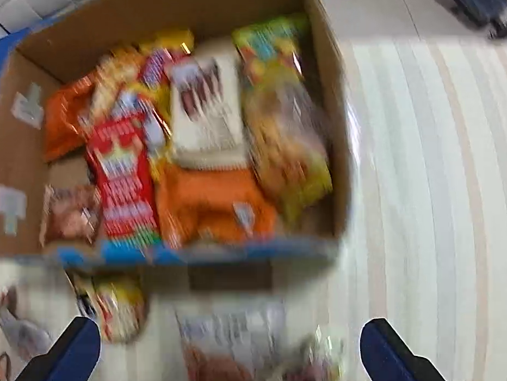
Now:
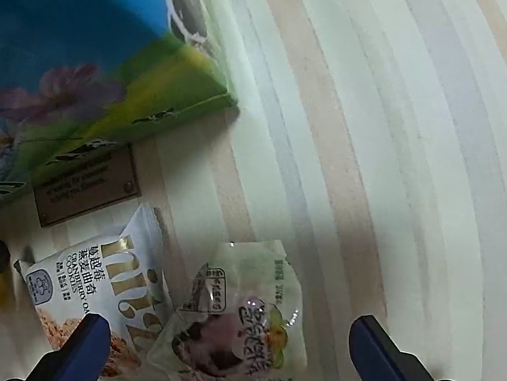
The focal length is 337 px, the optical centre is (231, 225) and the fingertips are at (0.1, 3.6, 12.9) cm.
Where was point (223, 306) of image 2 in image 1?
[315, 359]
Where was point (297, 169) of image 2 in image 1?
[356, 303]
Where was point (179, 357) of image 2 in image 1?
out of view
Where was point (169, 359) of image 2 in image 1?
out of view
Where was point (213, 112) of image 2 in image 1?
[323, 264]
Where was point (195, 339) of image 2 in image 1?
[297, 373]
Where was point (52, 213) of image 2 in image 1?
[200, 283]
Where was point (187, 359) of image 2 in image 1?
out of view
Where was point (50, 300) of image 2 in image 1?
[203, 340]
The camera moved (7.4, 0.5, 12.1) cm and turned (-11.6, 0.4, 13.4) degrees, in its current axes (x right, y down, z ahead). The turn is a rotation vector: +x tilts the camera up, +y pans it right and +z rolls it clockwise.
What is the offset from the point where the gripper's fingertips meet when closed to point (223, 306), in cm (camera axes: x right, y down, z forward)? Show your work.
In image 1: (315, 359)
Lens distortion: too large to triangulate
Depth by eye ≈ 11.7 cm
Right of the camera = (x - centre x) × depth / focal length = (223 - 231) × 11.7 / 337 = -0.3 cm
Down from the camera = (y - centre y) × depth / focal length = (306 - 225) × 11.7 / 337 = 2.8 cm
From the fingertips = (right, down, depth) - fingertips = (-0.3, 2.8, 11.7) - (0.1, 3.6, 12.9) = (-0.4, -0.8, -1.2) cm
Between the fingers? maybe
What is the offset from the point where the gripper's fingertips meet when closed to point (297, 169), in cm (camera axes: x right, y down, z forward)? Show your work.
In image 1: (356, 303)
Lens distortion: too large to triangulate
Depth by eye ≈ 12.0 cm
Right of the camera = (x - centre x) × depth / focal length = (297 - 231) × 12.0 / 337 = 2.4 cm
Down from the camera = (y - centre y) × depth / focal length = (169 - 225) × 12.0 / 337 = -2.0 cm
From the fingertips = (right, down, depth) - fingertips = (2.4, -2.0, 12.0) - (0.1, 3.6, 12.9) = (2.3, -5.6, -0.9) cm
Between the fingers? no
